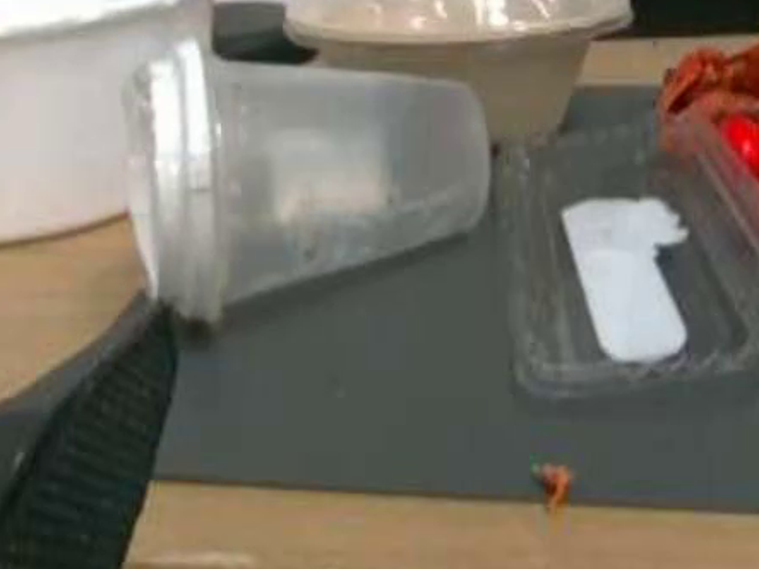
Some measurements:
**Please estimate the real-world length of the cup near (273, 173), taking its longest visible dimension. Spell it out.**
Sixteen centimetres.

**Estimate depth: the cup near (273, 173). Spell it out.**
Thirty-four centimetres.

